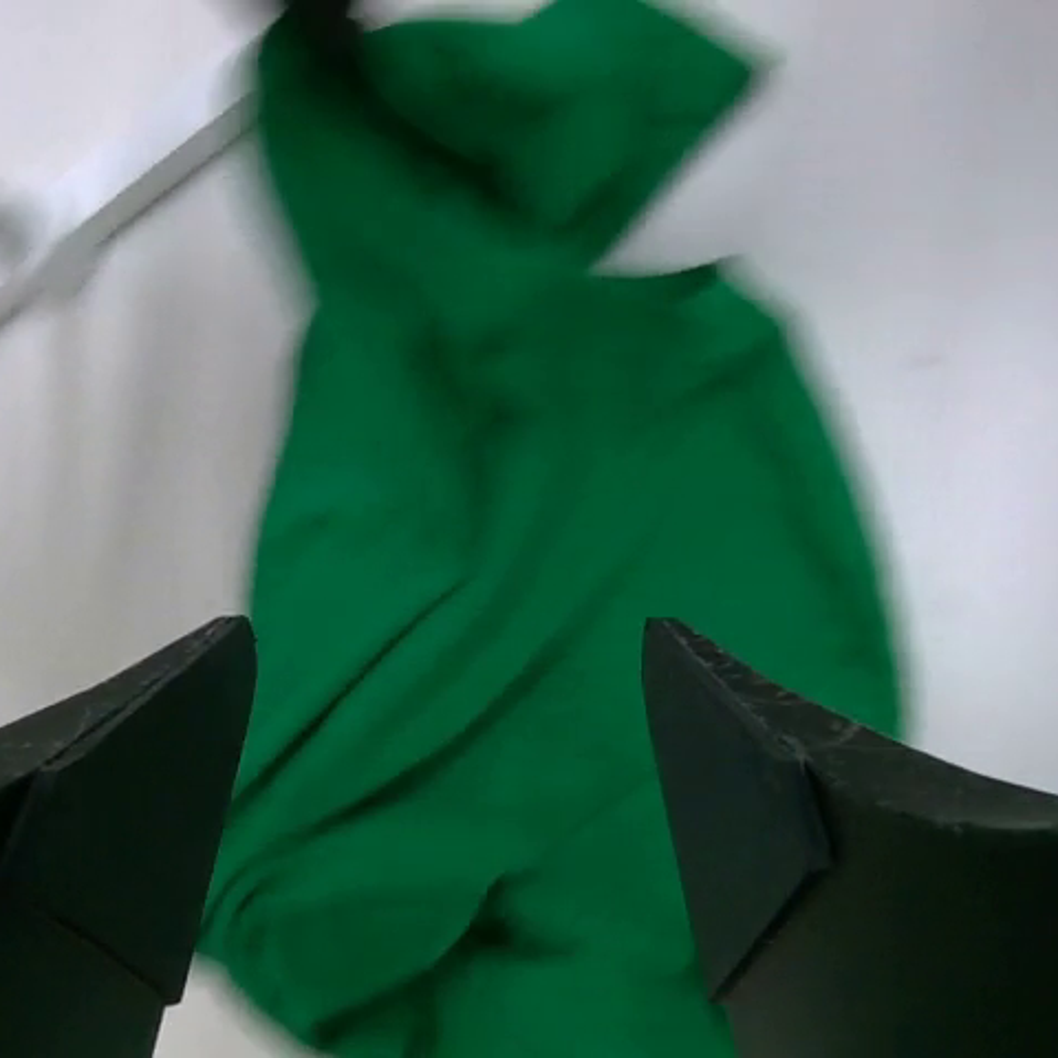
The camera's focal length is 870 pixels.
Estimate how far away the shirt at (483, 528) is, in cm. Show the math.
Actual size ≈ 23.5 cm
Edges: (261, 514), (877, 553)
Apparent size = √((877 − 261)² + (553 − 514)²) = 617 px
Depth = focal length × actual size / apparent size = 870 × 23.5 / 617 = 33.1 cm
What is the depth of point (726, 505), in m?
0.31
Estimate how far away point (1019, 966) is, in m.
0.05
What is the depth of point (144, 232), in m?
0.43
